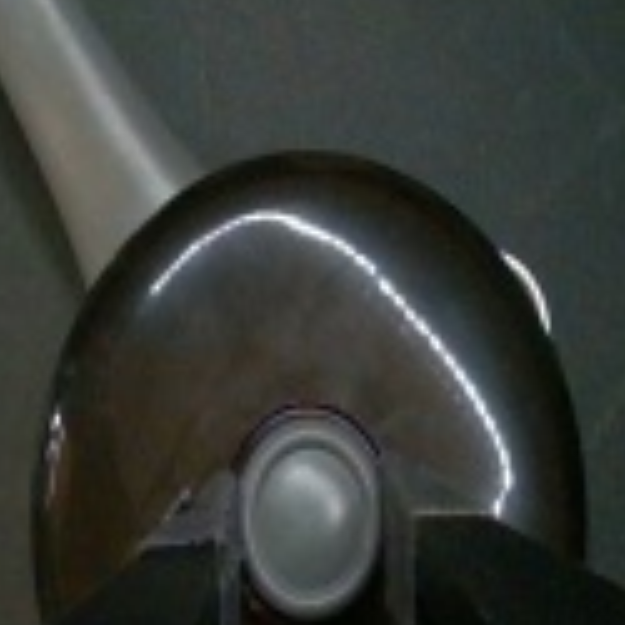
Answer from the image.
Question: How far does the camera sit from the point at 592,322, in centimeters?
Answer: Around 18.9 centimeters.

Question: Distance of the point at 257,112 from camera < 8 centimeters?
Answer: no

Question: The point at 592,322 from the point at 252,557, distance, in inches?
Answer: Around 4.1 inches.

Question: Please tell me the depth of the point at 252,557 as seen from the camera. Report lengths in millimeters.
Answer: Its depth is about 121 millimeters.

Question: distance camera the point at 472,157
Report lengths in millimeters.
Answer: Approximately 195 millimeters.

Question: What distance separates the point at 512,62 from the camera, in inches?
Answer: Its depth is about 7.8 inches.

